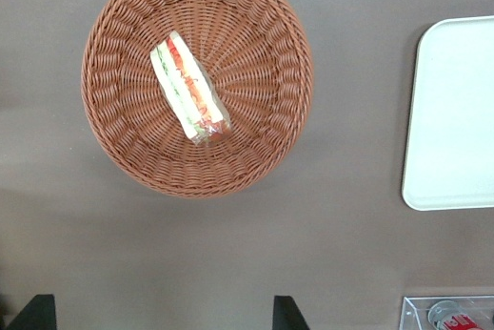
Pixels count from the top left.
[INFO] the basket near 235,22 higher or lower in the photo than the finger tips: Higher.
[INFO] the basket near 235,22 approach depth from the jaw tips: 35.4 cm.
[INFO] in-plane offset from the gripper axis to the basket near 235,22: Right 6.7 cm, up 20.5 cm.
